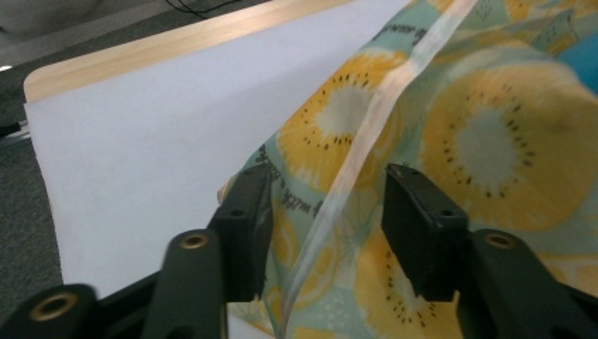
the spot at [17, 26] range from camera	49.9 in
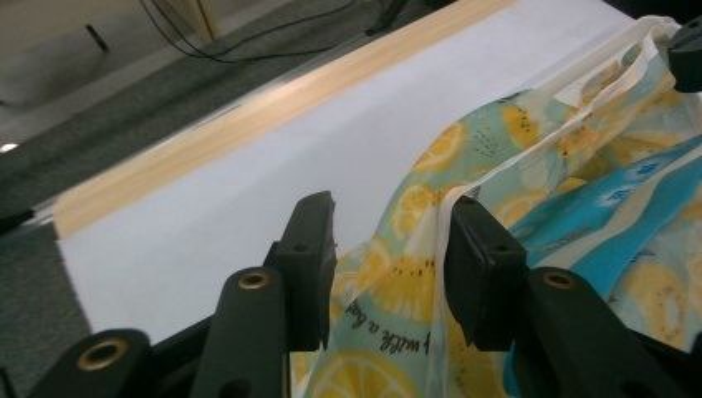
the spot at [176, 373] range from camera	2.5 in
